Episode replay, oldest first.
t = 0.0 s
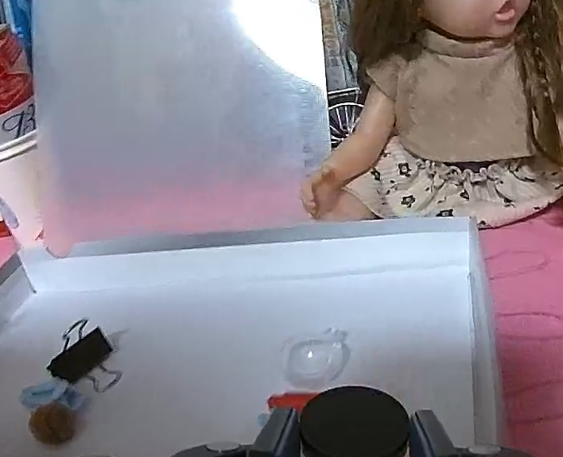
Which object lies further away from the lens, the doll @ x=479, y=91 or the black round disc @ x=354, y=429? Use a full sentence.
Out of the doll @ x=479, y=91 and the black round disc @ x=354, y=429, the one further from the camera is the doll.
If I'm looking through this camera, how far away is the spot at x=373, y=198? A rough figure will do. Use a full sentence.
Looking through the camera, the spot at x=373, y=198 is about 38 centimeters away.
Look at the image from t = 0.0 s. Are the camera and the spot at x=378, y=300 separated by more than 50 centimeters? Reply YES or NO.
NO
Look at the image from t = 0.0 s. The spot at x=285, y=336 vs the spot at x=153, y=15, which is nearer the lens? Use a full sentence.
Checking the spot at x=285, y=336 against the spot at x=153, y=15, the one with less depth is the spot at x=285, y=336.
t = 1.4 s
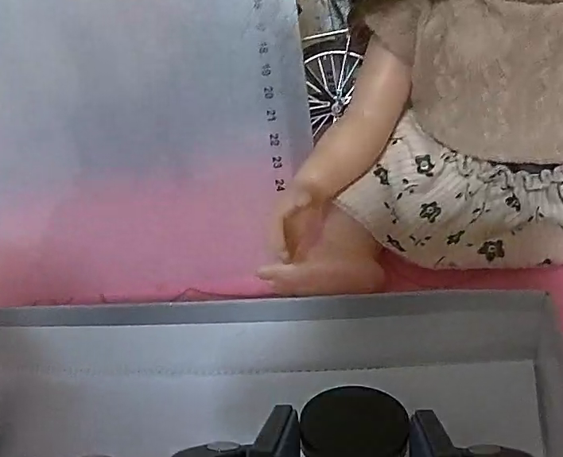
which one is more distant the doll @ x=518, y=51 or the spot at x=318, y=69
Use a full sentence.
Seen from the camera, of the doll @ x=518, y=51 and the spot at x=318, y=69 the further one is the spot at x=318, y=69.
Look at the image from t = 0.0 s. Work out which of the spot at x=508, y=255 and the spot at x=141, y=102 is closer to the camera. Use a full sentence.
Comparing how far the spot at x=508, y=255 and the spot at x=141, y=102 are from the camera, the nearer is the spot at x=508, y=255.
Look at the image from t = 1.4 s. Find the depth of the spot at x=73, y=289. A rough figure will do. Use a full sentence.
The distance between the lens and the spot at x=73, y=289 is 29 centimeters.
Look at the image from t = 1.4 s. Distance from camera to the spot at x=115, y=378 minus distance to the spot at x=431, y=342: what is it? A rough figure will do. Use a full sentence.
The depth gap between the spot at x=431, y=342 and the farther spot at x=115, y=378 is 3 centimeters.
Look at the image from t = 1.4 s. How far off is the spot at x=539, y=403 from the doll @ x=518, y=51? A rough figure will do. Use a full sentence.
Measured in 3D, the distance from the doll @ x=518, y=51 to the spot at x=539, y=403 is 13 centimeters.
